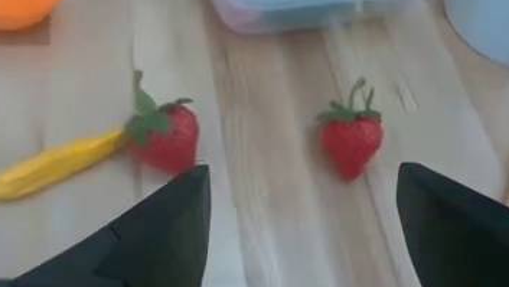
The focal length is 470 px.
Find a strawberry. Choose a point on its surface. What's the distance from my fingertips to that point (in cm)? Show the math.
Where the fingertips would meet: at (307, 179), depth ≈ 10.9 cm
Strawberry: at (162, 129), depth ≈ 21.2 cm
Forward = object depth - fingertip depth = 21.2 - 10.9 = 10.3 cm
Right of the fingertips ≈ -5.6 cm
Down from the fingertips ≈ -0.5 cm
Total distance = √(forward² + right² + down²) = √(10.3² + (-5.6)² + (-0.5)²) = 11.7 cm
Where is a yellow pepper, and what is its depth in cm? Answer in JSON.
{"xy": [68, 157], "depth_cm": 21.4}
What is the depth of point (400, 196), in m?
0.106
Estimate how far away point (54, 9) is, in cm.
26.6
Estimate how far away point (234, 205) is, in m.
0.233
